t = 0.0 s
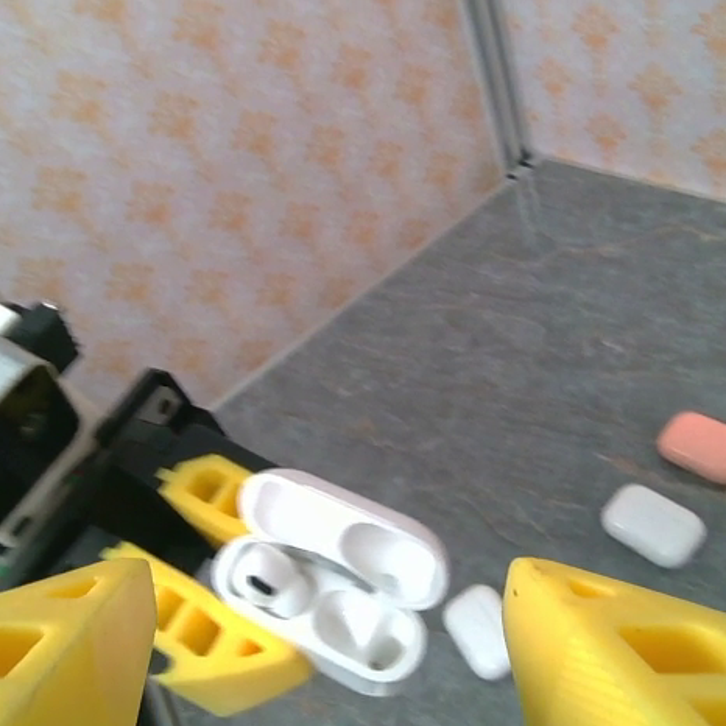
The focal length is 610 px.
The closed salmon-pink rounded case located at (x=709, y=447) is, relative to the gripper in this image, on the right.
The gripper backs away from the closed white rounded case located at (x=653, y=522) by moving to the left.
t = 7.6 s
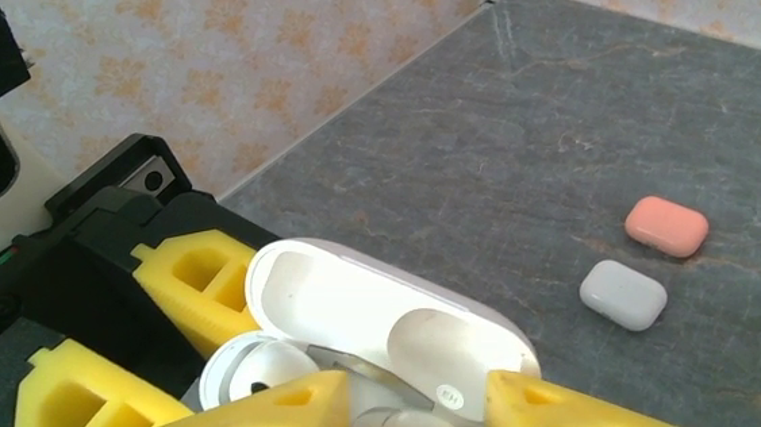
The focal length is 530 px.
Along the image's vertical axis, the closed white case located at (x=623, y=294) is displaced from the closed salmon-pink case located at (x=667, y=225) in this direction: down.
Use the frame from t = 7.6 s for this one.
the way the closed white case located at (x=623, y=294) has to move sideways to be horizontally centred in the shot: left.
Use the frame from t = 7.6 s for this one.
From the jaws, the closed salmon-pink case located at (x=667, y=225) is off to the right as seen in the photo.
